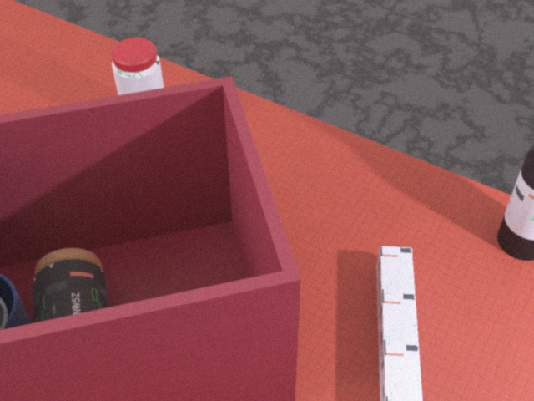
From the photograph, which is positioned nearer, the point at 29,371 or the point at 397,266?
the point at 29,371

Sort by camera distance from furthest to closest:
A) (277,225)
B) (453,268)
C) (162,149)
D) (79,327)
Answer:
(453,268) → (162,149) → (277,225) → (79,327)

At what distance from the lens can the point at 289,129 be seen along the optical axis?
101.6cm

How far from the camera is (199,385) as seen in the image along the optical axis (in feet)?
2.21

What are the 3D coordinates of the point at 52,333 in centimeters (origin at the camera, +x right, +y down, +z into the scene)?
(-16.3, 10.1, 55.6)

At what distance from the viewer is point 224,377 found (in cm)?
67.4

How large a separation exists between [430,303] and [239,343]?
284mm

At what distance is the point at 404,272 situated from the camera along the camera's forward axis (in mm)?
806

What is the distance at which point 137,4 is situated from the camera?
284.4 centimetres

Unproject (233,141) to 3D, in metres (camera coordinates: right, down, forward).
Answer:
(-0.034, -0.060, 0.746)

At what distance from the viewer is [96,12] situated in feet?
9.23

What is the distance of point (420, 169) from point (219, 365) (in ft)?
1.44

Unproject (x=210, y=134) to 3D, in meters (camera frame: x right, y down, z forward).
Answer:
(-0.061, -0.070, 0.788)

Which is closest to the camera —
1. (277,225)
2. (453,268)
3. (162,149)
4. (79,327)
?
(79,327)

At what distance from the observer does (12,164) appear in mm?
750

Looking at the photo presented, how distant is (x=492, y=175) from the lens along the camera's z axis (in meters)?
2.24

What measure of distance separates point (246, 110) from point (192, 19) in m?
1.84

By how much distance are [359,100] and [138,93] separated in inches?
70.93

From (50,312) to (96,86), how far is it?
446 mm

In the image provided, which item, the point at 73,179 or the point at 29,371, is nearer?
the point at 29,371

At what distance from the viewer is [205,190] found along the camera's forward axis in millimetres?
851

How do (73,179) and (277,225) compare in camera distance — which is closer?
(277,225)

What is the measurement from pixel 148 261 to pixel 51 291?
0.14m
